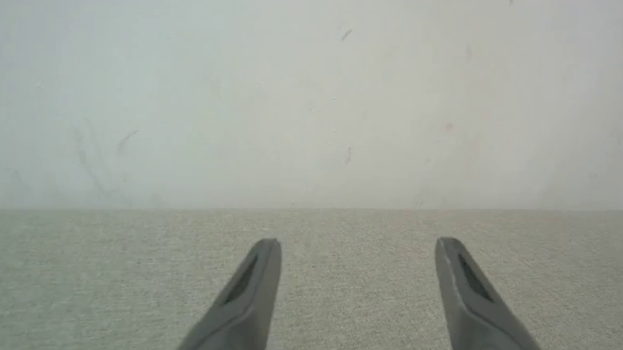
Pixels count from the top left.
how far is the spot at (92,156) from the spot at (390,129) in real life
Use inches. ~11.8 inches
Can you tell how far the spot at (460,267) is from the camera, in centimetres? About 8.6 centimetres from the camera.
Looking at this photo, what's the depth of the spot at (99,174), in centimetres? 40.7 centimetres.
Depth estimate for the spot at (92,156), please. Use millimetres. The depth is 398 millimetres.
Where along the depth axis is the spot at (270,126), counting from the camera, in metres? Roughly 0.419 metres.
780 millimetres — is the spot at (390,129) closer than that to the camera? yes
